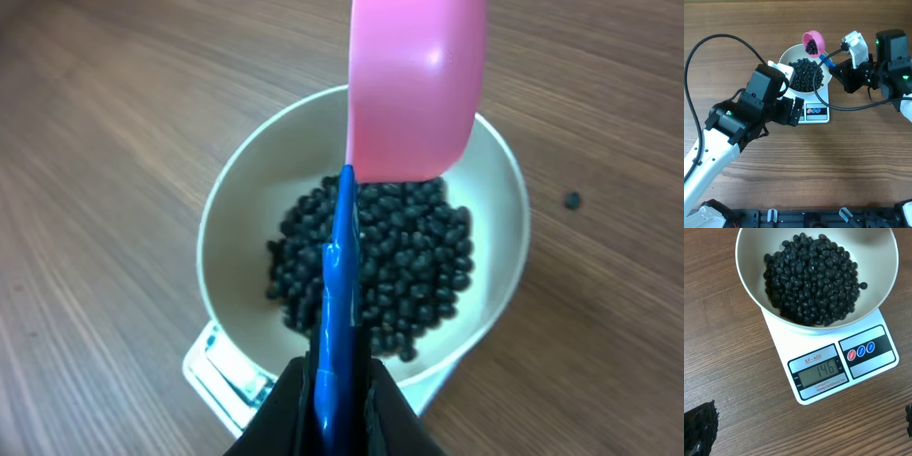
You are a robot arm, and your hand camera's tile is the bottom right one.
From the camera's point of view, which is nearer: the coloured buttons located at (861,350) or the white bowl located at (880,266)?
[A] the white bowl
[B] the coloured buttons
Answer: A
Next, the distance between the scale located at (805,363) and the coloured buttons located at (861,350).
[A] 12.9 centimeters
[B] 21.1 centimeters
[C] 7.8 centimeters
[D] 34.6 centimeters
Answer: C
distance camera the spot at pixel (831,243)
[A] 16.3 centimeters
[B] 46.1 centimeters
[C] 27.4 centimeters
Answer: C
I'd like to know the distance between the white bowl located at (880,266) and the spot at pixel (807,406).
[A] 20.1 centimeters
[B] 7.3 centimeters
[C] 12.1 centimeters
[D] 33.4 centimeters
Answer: A
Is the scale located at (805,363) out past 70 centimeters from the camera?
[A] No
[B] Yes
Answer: A
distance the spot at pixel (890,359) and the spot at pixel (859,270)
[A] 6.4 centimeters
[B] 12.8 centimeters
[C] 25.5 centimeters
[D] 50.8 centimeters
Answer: B
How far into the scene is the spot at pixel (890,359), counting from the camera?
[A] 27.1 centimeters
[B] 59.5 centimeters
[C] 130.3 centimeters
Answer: A
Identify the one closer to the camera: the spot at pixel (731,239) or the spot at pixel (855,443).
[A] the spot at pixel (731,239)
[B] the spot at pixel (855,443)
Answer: B
